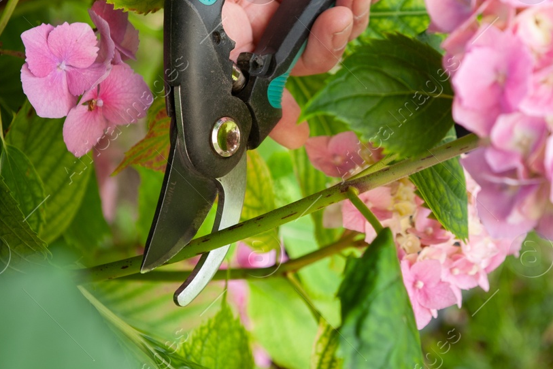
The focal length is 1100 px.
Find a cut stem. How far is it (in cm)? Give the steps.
Position in the image: (290, 210)
Endpoints: (81, 279), (477, 144)
Size in pixels = sqrt((477 - 81)**2 + (279 - 144)**2) = 418 px
Actual size ~ 16.6 cm
Depth = focal length * actual size / size in pixels = 1100 * 16.6 / 418 = 43.7 cm
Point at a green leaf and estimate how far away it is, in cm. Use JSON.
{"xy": [385, 354], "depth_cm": 44.3}
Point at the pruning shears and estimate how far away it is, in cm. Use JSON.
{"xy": [224, 84], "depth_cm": 45.0}
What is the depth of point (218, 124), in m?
0.446
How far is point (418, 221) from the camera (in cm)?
50.5
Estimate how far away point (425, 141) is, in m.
0.427
